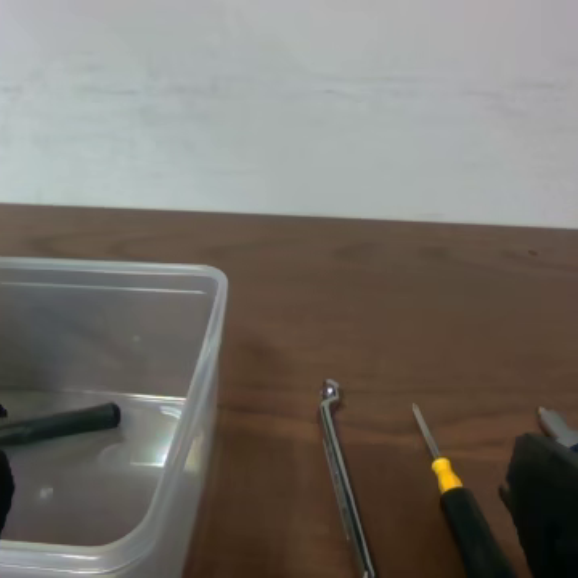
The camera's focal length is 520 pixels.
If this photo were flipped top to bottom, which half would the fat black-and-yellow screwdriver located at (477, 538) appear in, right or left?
Right.
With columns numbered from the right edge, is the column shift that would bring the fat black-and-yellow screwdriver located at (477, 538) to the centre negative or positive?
Positive.
